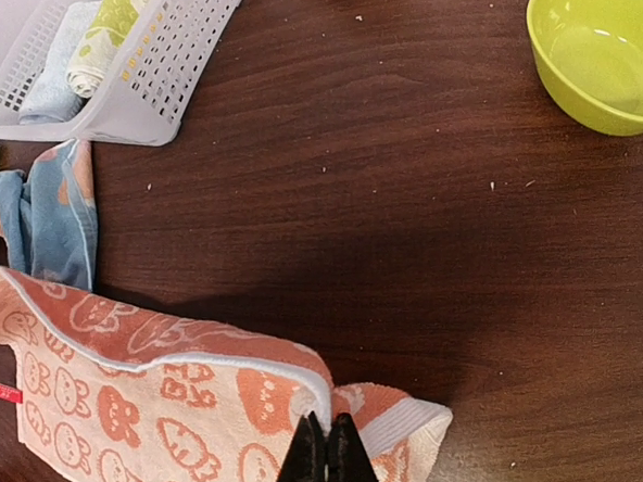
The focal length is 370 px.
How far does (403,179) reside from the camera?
0.714ft

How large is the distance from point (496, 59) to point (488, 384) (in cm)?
20.8

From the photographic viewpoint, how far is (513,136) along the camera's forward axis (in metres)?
0.199

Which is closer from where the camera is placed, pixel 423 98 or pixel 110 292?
pixel 423 98

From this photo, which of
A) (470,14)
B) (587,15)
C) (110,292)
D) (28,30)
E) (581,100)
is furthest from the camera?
(28,30)

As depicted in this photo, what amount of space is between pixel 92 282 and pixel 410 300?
26.6 cm

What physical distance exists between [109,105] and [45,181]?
0.748 ft

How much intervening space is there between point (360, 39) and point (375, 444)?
0.867ft

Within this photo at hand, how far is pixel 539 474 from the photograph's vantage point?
0.500 ft

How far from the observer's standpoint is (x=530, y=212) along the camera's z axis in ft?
0.615

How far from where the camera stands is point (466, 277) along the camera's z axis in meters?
0.193

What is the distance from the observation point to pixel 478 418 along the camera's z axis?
0.173m

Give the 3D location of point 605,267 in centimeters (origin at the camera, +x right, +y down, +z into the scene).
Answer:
(16.0, 1.6, 16.5)

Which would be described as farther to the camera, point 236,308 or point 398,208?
point 236,308

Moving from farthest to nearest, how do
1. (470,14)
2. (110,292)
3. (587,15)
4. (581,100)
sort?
(110,292) → (470,14) → (587,15) → (581,100)

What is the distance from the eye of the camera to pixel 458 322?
0.189 metres

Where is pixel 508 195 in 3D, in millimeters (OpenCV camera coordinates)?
(108, -26, 194)

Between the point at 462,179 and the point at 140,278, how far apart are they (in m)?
0.248

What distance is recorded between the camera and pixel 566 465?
148 millimetres

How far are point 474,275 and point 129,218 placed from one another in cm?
27.3

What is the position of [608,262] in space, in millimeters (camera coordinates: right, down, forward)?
(163, 13, 165)

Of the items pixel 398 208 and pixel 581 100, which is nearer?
pixel 581 100

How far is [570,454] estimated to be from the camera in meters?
0.149
